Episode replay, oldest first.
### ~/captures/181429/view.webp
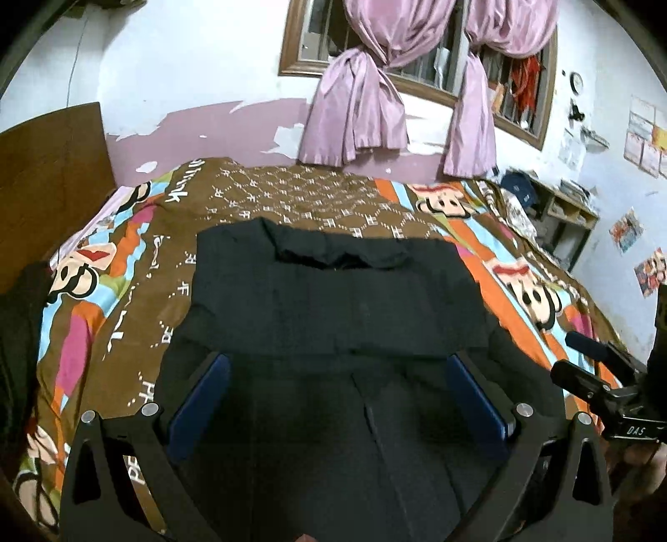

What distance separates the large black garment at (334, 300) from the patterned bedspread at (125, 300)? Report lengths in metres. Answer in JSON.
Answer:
{"answer_m": 0.405}
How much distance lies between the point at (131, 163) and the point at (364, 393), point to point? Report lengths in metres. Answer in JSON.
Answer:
{"answer_m": 1.376}
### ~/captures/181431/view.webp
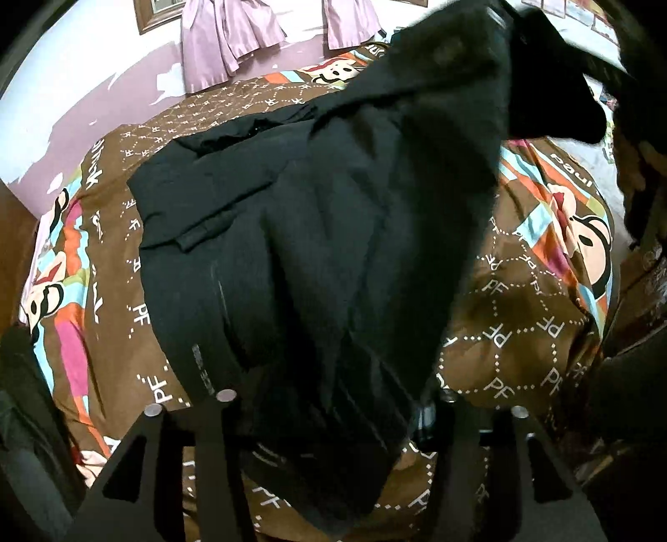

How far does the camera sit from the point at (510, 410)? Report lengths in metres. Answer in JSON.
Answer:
{"answer_m": 0.062}
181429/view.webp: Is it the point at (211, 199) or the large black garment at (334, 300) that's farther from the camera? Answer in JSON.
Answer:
{"answer": "point at (211, 199)"}
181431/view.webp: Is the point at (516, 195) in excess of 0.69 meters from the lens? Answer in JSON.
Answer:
{"answer": false}
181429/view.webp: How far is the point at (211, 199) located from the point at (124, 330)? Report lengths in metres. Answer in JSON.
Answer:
{"answer_m": 0.492}
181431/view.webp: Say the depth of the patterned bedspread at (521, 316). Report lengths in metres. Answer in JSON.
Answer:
{"answer_m": 0.259}
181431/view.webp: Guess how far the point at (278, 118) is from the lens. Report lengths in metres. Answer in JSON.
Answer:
{"answer_m": 0.429}
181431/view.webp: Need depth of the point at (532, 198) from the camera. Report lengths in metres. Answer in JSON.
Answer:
{"answer_m": 0.377}
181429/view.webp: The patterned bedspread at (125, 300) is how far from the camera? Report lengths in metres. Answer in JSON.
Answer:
{"answer_m": 0.371}
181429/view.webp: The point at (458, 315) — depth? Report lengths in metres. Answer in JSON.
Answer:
{"answer_m": 0.373}
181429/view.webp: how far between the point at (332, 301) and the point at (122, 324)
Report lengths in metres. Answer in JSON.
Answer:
{"answer_m": 0.367}
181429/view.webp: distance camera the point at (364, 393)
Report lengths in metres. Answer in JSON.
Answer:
{"answer_m": 0.266}
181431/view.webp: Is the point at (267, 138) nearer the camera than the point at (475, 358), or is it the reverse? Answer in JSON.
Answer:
{"answer": "point at (475, 358)"}
